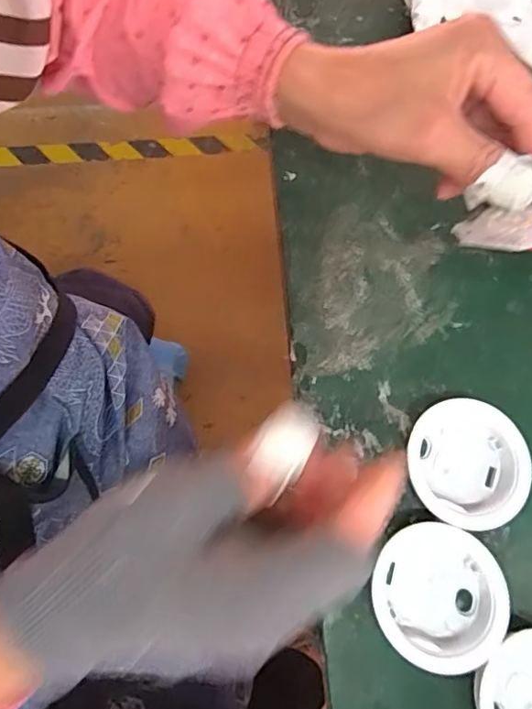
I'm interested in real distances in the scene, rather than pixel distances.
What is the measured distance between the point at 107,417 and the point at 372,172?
28.0cm

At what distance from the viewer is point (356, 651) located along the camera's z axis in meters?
0.338

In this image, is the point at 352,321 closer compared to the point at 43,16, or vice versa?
the point at 43,16

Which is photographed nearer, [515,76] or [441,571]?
[515,76]

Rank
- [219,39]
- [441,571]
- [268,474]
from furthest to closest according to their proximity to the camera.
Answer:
[441,571], [219,39], [268,474]

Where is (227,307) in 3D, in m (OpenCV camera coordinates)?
(-0.085, -0.106, 1.139)

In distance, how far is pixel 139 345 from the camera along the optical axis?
470 mm

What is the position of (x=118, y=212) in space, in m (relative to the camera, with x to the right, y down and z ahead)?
(-0.338, -0.325, 1.163)

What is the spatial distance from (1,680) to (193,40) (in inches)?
11.54

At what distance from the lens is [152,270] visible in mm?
1160

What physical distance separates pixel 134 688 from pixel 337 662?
0.872 feet

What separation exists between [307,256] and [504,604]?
0.775ft

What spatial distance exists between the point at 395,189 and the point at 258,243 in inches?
29.87

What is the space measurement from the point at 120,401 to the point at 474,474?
0.262m

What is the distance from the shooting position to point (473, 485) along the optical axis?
0.357m

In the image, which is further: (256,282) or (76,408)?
(256,282)

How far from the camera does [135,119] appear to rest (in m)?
1.136

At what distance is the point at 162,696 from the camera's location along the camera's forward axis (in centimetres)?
51.4

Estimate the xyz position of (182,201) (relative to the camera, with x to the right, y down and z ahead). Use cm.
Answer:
(-19.0, -34.9, 116.0)

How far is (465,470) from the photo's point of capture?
0.359 metres

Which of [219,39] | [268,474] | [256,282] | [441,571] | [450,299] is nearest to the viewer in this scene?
[268,474]

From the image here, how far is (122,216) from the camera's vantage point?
1.167m

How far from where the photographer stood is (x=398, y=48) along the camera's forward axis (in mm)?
247
